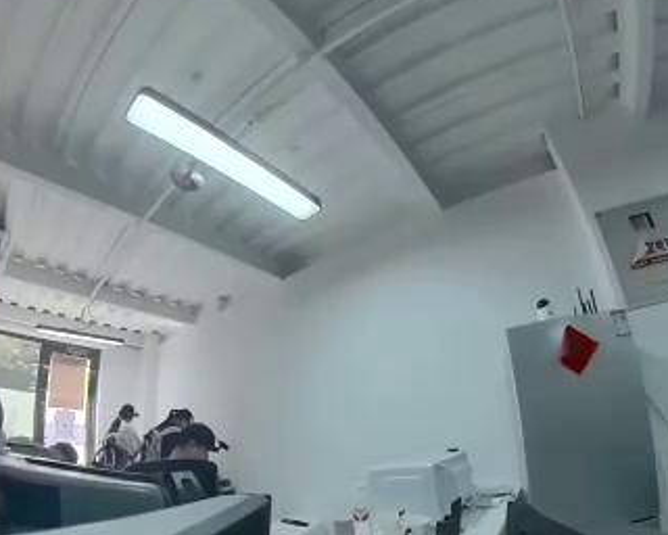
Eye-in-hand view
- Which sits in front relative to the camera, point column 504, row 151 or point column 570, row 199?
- Point column 570, row 199
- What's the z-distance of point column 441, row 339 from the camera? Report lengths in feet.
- 6.1 ft
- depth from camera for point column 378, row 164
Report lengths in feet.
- 7.1 ft
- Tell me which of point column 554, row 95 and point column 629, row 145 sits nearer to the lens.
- Point column 629, row 145
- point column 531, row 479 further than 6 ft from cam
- Nope
